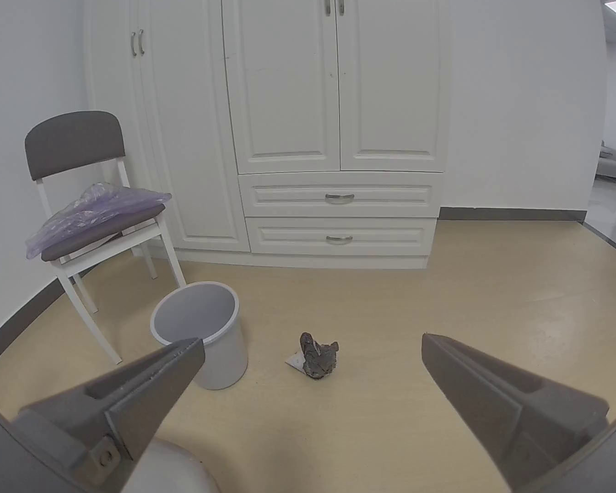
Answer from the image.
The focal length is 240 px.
the spot at pixel (499, 215) camera range ... 136.4 cm
farther from lens, the spot at pixel (95, 159) or the spot at pixel (496, 224) ... The spot at pixel (496, 224)
true distance the spot at pixel (305, 77) to the spot at pixel (411, 137) ... 42.1 cm
range offset the spot at pixel (132, 323) behind the spot at pixel (305, 77) ... 11.2 cm
the spot at pixel (327, 106) depth from viewpoint ... 72.1 cm
